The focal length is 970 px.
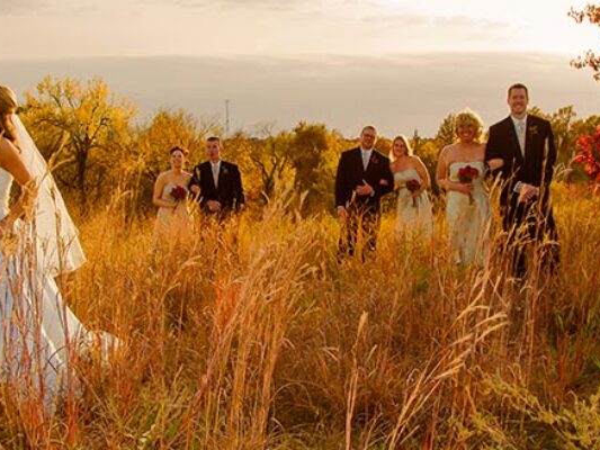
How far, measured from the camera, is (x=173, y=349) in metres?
5.25

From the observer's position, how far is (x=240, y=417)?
9.84ft

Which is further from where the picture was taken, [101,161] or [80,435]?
[101,161]

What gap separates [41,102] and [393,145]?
19920 mm

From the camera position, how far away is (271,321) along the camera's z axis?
4340mm

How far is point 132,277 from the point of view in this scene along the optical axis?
4508mm

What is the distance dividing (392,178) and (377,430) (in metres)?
6.92

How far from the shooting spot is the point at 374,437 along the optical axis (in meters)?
4.07

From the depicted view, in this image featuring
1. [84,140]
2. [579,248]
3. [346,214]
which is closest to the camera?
[579,248]

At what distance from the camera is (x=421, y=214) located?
32.9ft

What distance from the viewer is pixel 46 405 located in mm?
4192

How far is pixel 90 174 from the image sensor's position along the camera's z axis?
28.4 m

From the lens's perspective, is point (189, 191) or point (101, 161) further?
point (101, 161)

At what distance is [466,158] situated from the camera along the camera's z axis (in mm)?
8882

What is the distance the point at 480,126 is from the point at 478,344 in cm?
470

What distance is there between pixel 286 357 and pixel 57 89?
2526 cm

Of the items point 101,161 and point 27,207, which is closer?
point 27,207

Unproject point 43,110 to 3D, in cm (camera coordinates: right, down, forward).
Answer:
(-751, -334, 2833)

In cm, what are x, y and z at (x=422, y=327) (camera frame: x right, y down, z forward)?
(65, 54, 510)

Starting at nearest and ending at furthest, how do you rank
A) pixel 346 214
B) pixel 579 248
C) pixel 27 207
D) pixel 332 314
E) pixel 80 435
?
1. pixel 27 207
2. pixel 80 435
3. pixel 332 314
4. pixel 579 248
5. pixel 346 214

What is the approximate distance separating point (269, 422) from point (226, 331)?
1.95 metres

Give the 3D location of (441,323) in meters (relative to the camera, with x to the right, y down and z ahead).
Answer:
(0.70, 0.49, 4.78)

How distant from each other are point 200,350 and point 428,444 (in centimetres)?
159
